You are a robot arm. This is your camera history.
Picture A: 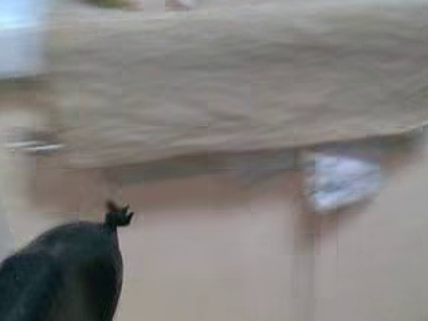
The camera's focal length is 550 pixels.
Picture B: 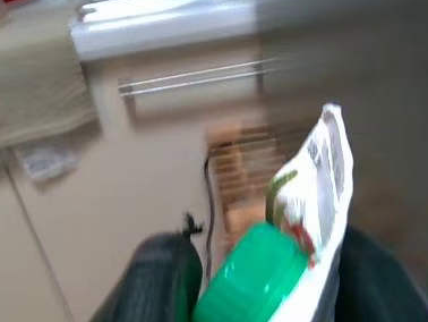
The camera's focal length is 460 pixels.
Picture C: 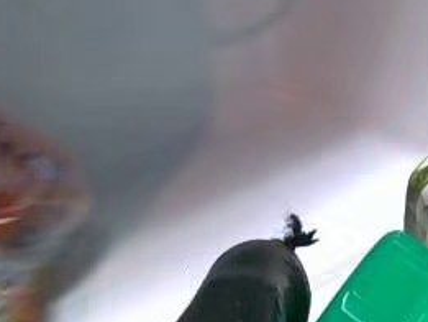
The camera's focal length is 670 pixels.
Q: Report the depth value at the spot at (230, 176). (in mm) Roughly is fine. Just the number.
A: 401
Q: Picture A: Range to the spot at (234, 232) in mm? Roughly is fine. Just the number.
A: 516
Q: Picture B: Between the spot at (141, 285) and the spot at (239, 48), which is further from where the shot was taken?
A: spot at (239, 48)
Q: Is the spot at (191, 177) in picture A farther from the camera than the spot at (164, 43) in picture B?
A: no
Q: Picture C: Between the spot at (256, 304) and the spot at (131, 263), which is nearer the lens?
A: spot at (256, 304)
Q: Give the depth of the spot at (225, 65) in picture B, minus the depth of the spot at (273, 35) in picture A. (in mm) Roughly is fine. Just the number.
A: 213
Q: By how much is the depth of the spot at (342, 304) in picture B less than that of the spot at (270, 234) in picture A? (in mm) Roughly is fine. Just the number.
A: 455
